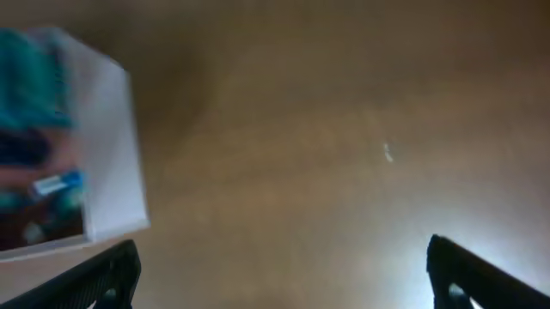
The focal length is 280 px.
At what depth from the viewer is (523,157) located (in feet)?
0.973

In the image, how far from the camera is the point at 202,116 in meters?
0.334

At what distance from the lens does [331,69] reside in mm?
324

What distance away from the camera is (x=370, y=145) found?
31.2 cm

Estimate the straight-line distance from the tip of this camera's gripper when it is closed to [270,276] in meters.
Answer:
0.239

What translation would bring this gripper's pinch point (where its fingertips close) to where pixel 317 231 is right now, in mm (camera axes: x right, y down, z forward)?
(50, 51, 215)

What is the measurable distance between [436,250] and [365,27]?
0.302 metres

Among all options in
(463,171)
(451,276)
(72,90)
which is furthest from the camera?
(463,171)

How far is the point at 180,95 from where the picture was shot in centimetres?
33.8

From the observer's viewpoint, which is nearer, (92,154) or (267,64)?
(92,154)

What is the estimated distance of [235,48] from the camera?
13.27 inches

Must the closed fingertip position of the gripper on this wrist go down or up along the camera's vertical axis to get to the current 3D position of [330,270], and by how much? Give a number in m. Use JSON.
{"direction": "down", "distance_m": 0.094}

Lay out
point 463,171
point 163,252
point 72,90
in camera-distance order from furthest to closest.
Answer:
point 163,252 → point 463,171 → point 72,90

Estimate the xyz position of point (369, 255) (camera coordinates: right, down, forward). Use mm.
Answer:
(106, 111, 302)

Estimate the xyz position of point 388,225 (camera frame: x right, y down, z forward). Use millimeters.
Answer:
(126, 78, 303)

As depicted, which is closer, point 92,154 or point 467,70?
point 92,154

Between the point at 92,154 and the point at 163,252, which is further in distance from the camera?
the point at 163,252

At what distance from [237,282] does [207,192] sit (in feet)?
0.352

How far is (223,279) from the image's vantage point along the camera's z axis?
31.5 cm

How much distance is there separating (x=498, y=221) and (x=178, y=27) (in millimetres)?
430

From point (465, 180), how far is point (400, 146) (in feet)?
0.252

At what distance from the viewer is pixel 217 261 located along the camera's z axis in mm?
317

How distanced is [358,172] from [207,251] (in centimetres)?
19.4

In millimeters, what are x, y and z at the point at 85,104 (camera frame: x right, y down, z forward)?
(-172, -46, 254)

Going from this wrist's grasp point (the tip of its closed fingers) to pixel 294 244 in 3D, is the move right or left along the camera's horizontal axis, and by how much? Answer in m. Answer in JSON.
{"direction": "right", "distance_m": 0.025}

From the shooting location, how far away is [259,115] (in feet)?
1.073

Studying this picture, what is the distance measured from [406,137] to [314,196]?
4.78 inches
